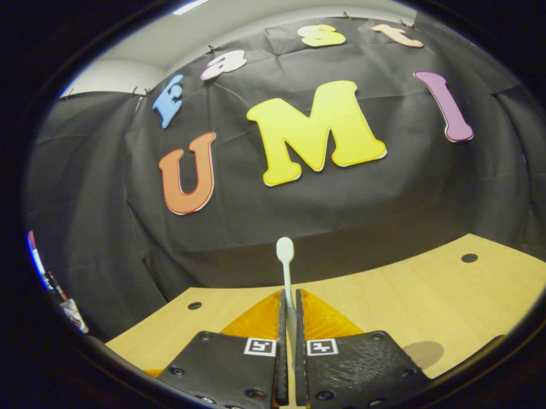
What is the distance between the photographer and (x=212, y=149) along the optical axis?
0.611m

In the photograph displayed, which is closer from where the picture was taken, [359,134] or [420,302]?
[420,302]

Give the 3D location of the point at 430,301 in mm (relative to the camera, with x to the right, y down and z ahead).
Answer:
(327, 238, 216)

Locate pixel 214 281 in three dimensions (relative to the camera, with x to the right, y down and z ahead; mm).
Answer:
(-241, 339, 630)

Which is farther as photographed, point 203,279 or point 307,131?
point 203,279

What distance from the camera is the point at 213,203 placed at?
608 millimetres

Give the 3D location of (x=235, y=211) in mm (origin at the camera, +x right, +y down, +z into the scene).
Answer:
(-122, 26, 583)

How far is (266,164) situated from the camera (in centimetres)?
55.0

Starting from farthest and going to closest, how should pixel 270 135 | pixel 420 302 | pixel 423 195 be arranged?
pixel 270 135
pixel 423 195
pixel 420 302

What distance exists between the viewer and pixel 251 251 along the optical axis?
57.0cm

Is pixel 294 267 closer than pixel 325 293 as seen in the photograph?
No

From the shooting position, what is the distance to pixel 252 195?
56.6 centimetres

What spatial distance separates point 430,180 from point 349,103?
0.360 m

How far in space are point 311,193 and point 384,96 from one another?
432mm

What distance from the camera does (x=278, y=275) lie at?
55.6 cm

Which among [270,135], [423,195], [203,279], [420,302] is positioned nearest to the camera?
[420,302]

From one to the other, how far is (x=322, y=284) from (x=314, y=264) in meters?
0.077

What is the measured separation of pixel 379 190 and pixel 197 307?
71.6 centimetres

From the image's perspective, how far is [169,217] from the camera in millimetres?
678

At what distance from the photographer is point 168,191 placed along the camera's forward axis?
0.674m

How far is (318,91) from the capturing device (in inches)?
18.05

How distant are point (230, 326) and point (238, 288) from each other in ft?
1.974

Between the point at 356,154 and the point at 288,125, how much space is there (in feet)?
0.746
